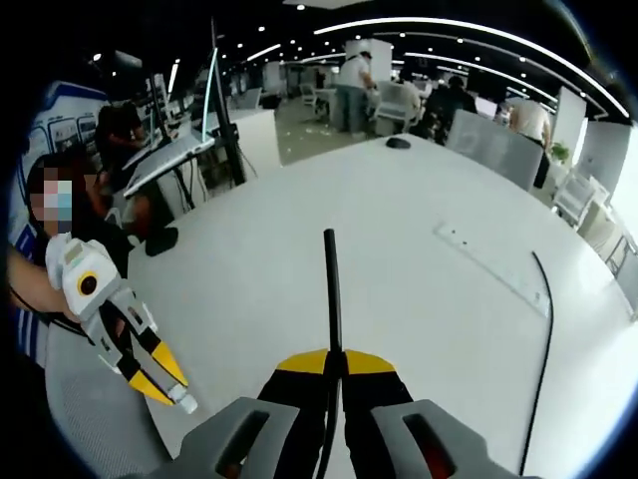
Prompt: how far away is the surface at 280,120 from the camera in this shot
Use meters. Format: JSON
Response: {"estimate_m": 3.80}

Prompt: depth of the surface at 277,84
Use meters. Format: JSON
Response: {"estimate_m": 4.05}

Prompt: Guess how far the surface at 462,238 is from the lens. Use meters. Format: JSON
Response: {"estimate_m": 0.37}

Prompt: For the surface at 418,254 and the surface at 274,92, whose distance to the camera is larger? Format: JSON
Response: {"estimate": "surface at 274,92"}

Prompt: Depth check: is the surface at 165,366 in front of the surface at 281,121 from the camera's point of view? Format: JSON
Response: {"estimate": true}

